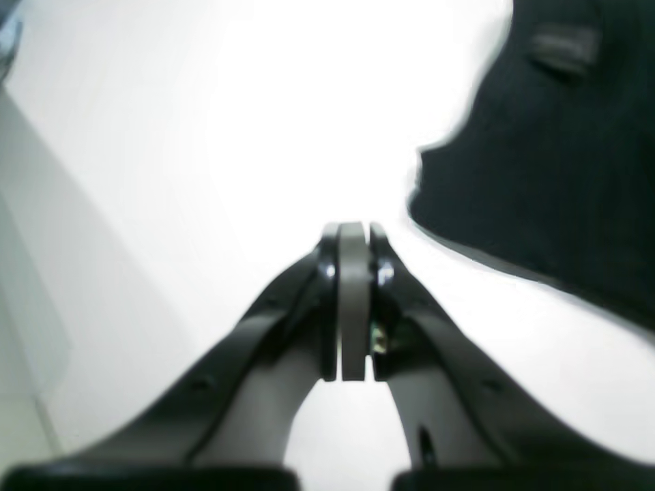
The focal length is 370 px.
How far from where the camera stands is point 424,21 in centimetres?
29.3

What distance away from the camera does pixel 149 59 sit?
0.549 metres

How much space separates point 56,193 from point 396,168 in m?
0.558

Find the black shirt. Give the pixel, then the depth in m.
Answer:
(620, 170), 0.200 m

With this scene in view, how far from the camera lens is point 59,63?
0.747 metres

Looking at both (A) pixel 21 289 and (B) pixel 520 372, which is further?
(A) pixel 21 289

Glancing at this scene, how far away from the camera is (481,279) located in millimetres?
219

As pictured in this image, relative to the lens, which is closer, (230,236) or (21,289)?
(230,236)

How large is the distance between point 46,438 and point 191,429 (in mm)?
482

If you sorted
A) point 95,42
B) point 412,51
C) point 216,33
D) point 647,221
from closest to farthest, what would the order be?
point 647,221, point 412,51, point 216,33, point 95,42

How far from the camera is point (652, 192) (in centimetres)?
19.0

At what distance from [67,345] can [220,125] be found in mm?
314

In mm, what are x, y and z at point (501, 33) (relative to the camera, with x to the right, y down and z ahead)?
(124, -151, 257)

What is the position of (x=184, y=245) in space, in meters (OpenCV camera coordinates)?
(-0.142, 0.001, 0.379)

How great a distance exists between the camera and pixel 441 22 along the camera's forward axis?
0.930 ft

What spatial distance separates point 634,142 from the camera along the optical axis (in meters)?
0.200

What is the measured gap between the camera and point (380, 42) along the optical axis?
31.2cm

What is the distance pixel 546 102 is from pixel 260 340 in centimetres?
24.6
